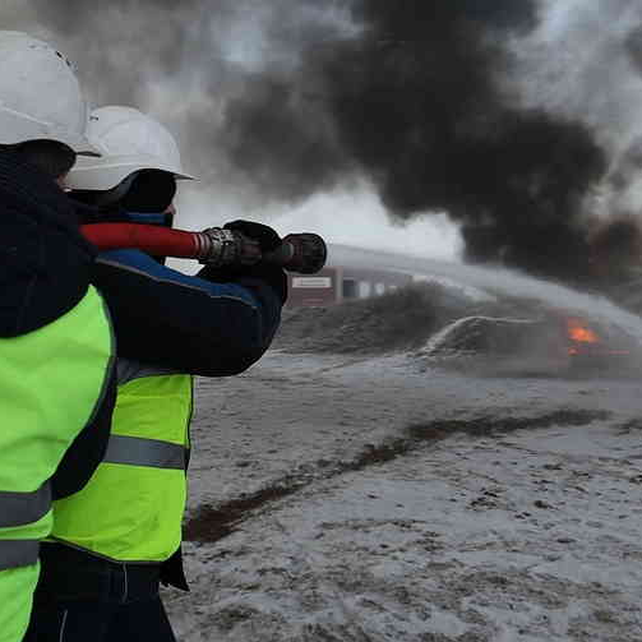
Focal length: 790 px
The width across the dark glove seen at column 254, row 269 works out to 0.12 meters.
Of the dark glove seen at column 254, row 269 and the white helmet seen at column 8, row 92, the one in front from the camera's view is the white helmet.
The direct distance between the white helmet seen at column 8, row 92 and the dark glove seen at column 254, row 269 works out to 0.52 meters.
